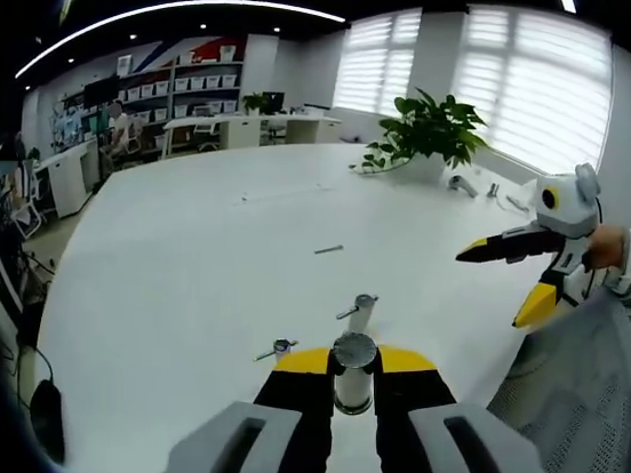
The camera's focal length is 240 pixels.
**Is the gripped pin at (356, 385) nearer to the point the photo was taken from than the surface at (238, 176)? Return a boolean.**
true

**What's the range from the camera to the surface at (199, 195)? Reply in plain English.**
The surface at (199, 195) has a depth from the camera of 0.56 m.

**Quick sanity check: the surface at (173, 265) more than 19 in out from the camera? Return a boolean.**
false

